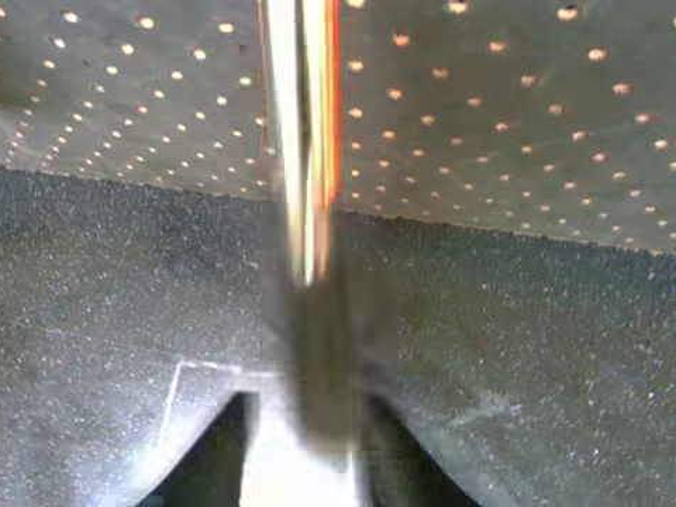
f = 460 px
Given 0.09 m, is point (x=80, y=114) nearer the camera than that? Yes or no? no
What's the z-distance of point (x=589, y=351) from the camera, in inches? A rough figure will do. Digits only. 10
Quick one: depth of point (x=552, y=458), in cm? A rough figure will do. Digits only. 24
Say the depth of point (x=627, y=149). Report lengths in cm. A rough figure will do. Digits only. 17
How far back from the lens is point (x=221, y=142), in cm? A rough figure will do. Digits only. 21
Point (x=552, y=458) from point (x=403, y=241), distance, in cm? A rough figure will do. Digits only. 13
